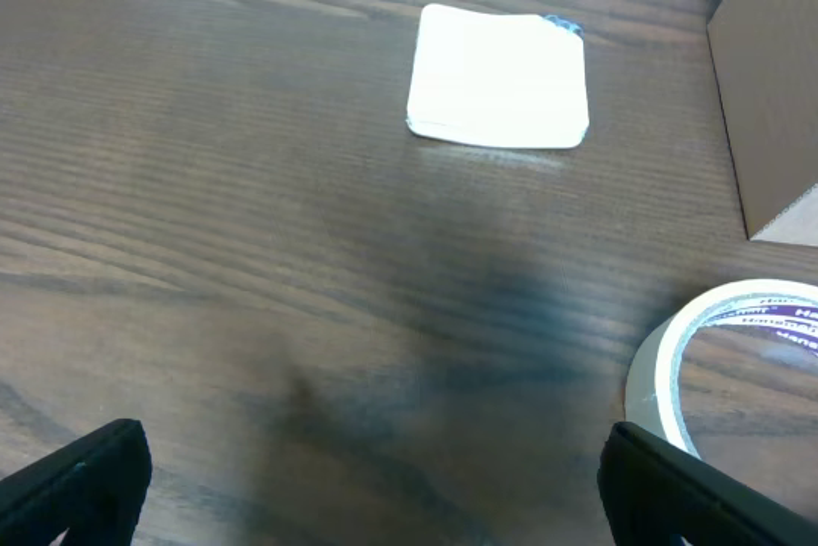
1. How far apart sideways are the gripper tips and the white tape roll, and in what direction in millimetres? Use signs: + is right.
+144
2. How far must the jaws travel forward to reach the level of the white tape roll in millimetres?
72
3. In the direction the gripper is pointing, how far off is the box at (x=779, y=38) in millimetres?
144
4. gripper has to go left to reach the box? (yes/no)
No.
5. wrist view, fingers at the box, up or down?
up
